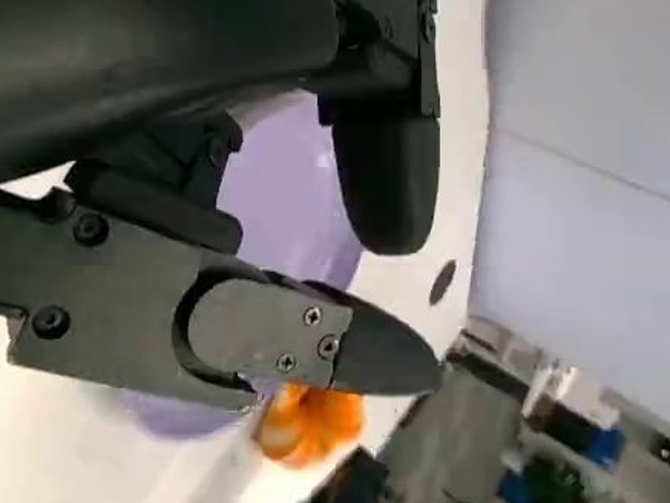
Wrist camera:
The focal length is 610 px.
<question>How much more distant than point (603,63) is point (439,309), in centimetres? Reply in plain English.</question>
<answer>Depth-wise, point (439,309) exceeds point (603,63) by 28.3 cm.</answer>
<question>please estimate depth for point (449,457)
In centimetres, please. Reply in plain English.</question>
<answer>Looking through the camera, point (449,457) is about 375.5 cm away.</answer>
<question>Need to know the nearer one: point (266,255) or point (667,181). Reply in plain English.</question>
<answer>Of point (667,181) and point (266,255), the one nearer the lens is point (266,255).</answer>
